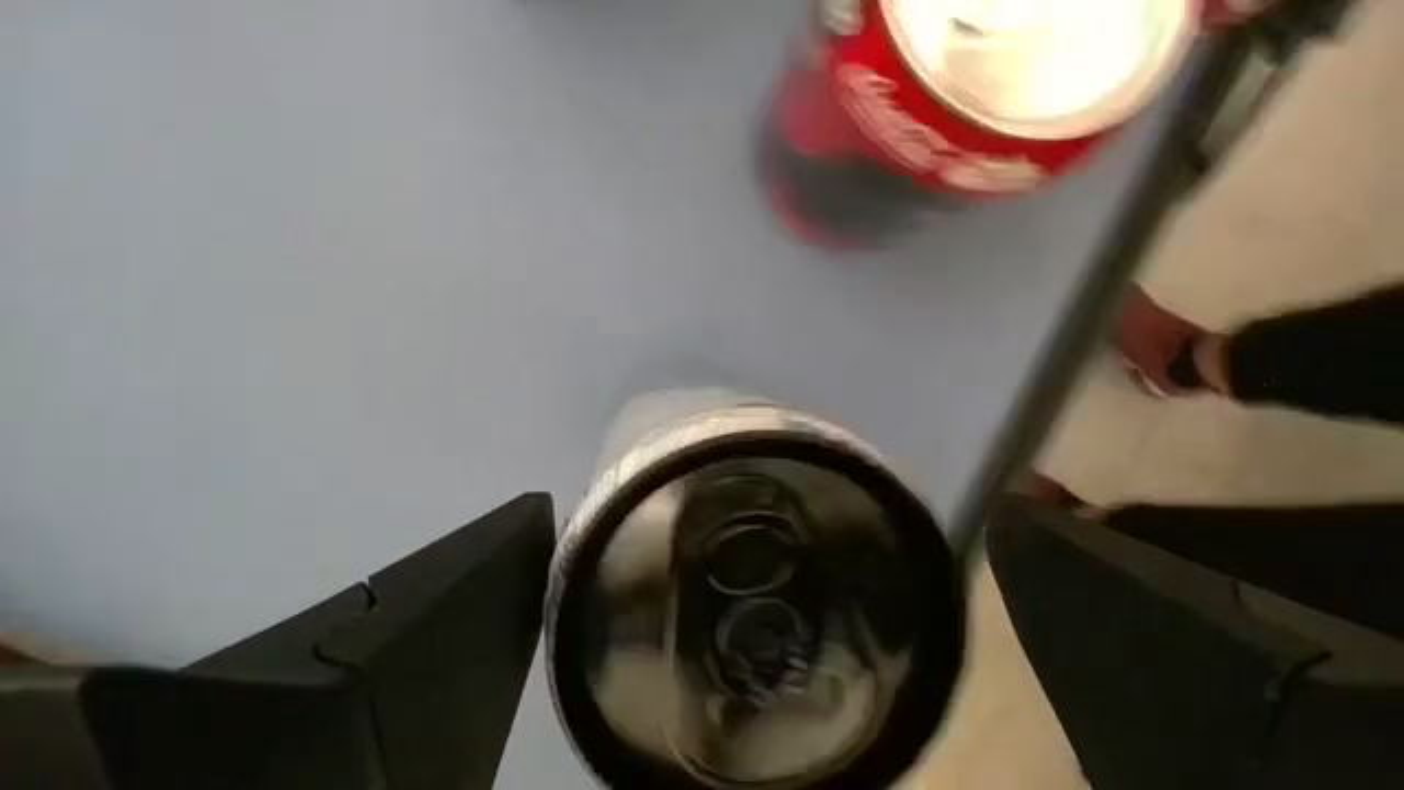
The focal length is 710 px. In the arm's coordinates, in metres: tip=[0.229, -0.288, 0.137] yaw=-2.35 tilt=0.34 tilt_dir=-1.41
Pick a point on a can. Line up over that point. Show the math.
Can: at (757, 604)
Going straight down, the gripper lands at: (774, 524)
Error right in the picture ≈ -0.006 m
Error up in the picture ≈ -0.006 m
Picture right, in the arm's axes = (cos(yaw), sin(yaw)) = (cos(-2.35), sin(-2.35)) = (-0.703, -0.711)
Picture up, in the arm's axes = (-sin(yaw), cos(yaw)) = (0.711, -0.703)
Move = error right · picture right + error up · picture up = -0.006 · (-0.703, -0.711) + (-0.006) · (0.711, -0.703) = (0.000, 0.008) m
New position = tip + move = (0.229, -0.288) + (0.000, 0.008) = (0.229, -0.280) m
Distance to move = √(0.000² + 0.008²) = 0.008 m
Already lined up (within 0.02 m)? 0.008 < 0.02, so yes
